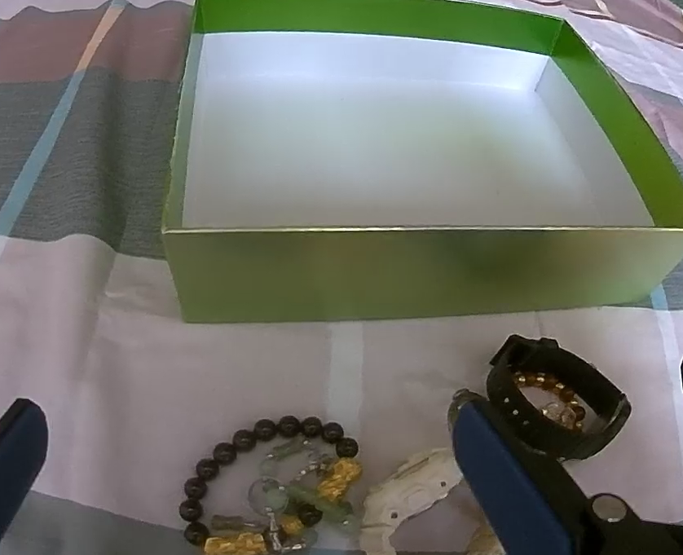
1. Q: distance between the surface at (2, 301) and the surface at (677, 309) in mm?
406
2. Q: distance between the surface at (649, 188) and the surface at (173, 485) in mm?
304
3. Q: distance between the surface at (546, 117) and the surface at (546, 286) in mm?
188
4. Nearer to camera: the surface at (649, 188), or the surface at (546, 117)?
surface at (649, 188)
